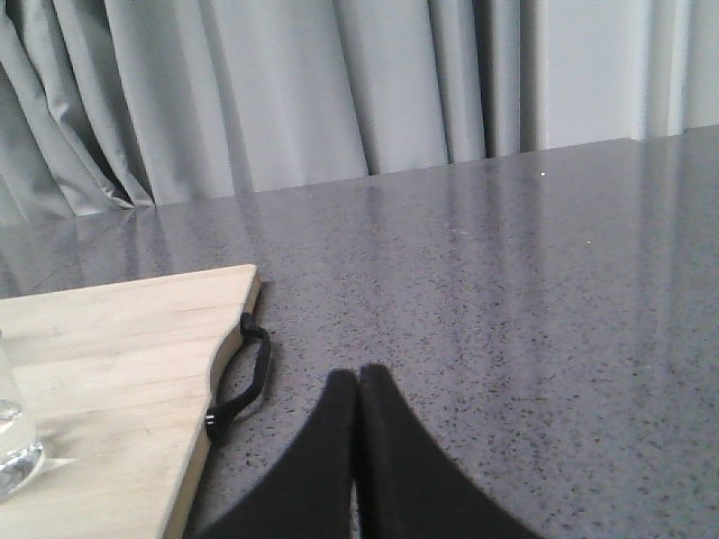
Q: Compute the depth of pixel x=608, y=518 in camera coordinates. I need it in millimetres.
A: About 195 millimetres
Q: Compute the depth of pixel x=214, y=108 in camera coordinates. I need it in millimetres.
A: About 730 millimetres
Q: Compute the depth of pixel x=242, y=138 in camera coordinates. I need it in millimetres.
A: About 753 millimetres
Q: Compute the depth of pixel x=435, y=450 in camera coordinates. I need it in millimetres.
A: About 83 millimetres
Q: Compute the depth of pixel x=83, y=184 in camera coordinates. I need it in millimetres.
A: About 733 millimetres
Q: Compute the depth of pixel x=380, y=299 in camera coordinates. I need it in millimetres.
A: About 386 millimetres
